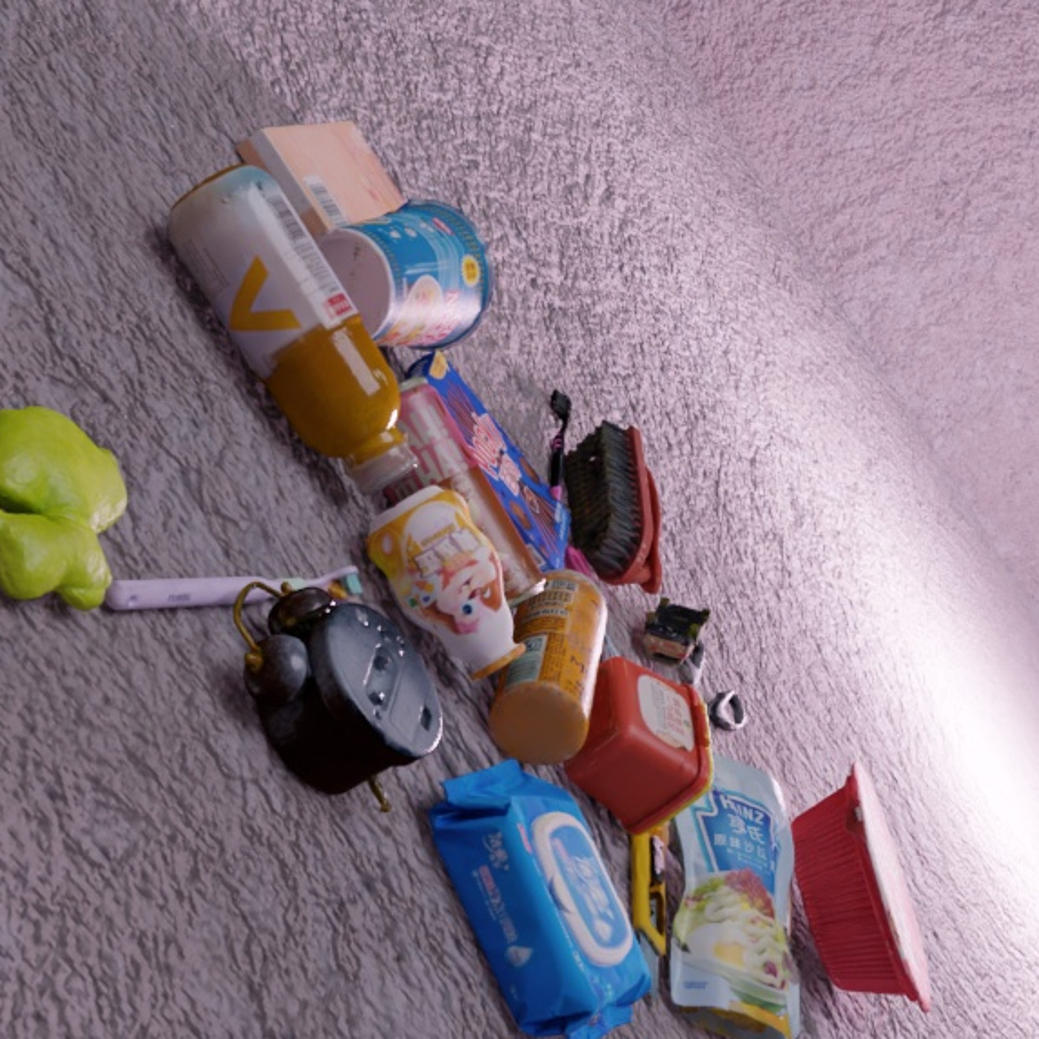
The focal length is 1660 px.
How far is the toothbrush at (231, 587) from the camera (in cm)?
79.5
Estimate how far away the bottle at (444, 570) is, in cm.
94.0
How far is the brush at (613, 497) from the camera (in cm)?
125.5
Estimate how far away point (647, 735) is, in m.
1.005
